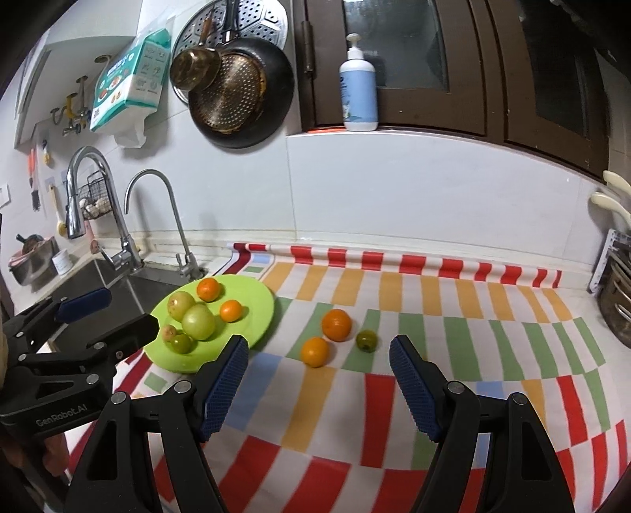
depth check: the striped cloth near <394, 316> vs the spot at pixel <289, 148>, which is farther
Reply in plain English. My answer is the spot at pixel <289, 148>.
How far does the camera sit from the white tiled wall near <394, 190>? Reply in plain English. The camera is 384 millimeters from the white tiled wall near <394, 190>.
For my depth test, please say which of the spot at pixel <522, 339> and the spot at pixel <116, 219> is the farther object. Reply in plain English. The spot at pixel <116, 219>, it's more distant.
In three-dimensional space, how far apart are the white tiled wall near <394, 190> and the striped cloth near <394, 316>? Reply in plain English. approx 210 millimeters
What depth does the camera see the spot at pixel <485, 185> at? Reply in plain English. 325 millimeters.
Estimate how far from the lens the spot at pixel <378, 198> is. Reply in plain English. Estimated at 400 millimeters.
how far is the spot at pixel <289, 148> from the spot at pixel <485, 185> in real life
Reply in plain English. Just about 351 millimeters.
